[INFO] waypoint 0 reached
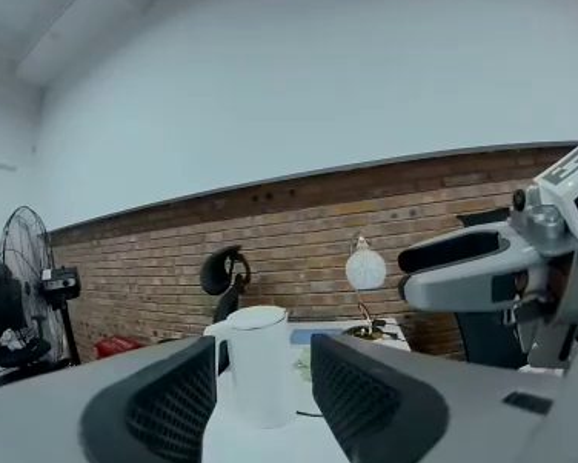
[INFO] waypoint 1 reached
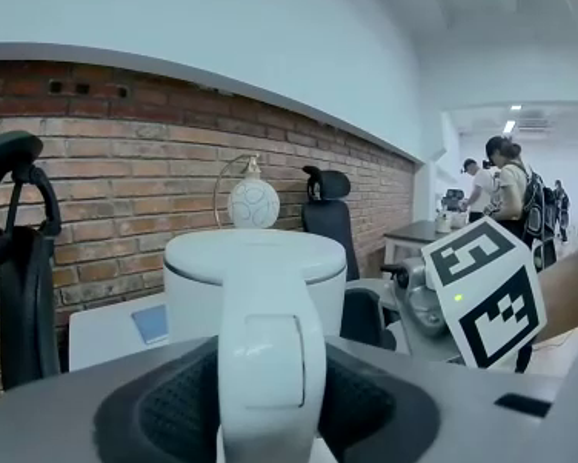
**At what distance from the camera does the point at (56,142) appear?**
~43.2 centimetres

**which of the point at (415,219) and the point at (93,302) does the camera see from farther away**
the point at (415,219)

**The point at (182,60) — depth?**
~53.2 centimetres

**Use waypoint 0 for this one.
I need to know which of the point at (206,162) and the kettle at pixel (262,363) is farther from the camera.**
the point at (206,162)

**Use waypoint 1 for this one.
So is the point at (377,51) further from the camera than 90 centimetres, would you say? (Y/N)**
Y

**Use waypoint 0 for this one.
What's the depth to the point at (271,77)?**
~101.1 centimetres

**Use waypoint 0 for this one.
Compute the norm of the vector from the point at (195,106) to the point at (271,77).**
~44.9 centimetres

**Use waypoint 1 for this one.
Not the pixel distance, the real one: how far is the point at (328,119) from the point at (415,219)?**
~209.2 centimetres

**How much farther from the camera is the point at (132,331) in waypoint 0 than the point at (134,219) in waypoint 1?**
81.6 centimetres

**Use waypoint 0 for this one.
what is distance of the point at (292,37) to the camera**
~97.6 centimetres

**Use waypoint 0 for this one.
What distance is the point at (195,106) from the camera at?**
~111.9 centimetres

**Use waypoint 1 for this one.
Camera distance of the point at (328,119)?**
~113.2 centimetres

